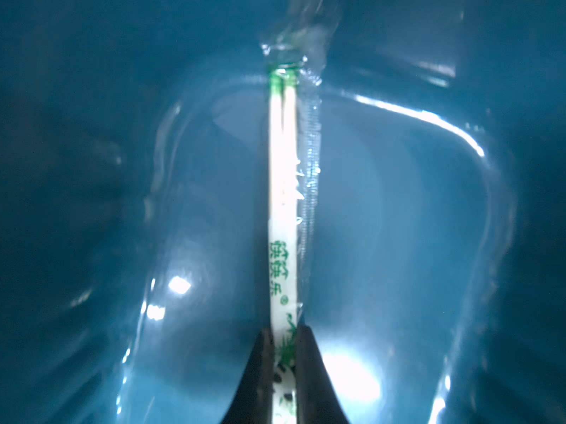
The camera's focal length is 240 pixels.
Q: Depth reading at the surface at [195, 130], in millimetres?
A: 87
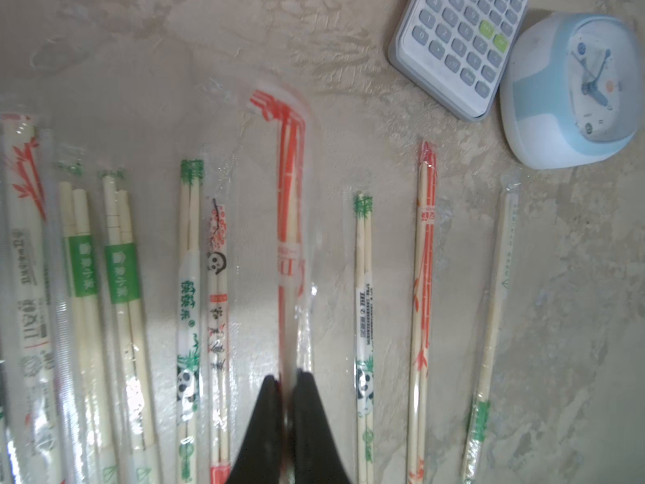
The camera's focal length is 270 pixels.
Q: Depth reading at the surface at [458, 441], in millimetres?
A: 213
